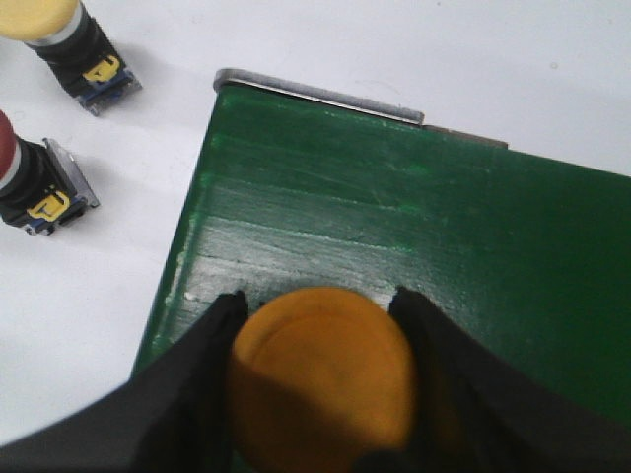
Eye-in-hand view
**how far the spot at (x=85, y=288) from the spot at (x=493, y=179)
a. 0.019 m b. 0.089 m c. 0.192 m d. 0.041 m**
c.

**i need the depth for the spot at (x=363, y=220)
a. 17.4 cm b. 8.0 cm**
a.

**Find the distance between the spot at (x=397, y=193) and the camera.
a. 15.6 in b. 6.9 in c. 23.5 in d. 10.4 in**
b.

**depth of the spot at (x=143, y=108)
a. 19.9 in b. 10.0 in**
b.

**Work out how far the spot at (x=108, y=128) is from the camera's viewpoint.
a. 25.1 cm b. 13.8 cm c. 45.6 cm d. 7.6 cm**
a.

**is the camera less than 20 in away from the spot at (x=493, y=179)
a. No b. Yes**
b.

